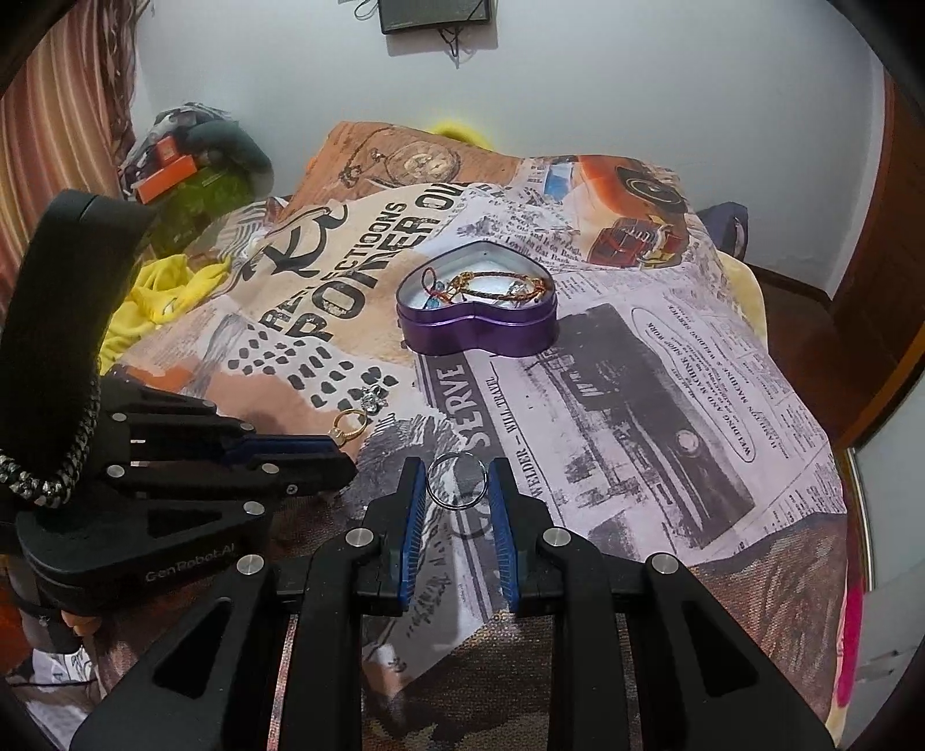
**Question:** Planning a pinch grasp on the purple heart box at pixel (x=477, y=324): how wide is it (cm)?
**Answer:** I'd put it at 10.0 centimeters.

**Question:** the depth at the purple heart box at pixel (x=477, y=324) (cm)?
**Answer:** 21.1 centimeters from the camera.

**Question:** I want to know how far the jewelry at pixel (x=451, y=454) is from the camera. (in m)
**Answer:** Looks like 0.165 meters.

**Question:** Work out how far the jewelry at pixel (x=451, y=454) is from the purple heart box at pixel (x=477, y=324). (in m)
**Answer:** roughly 0.084 meters

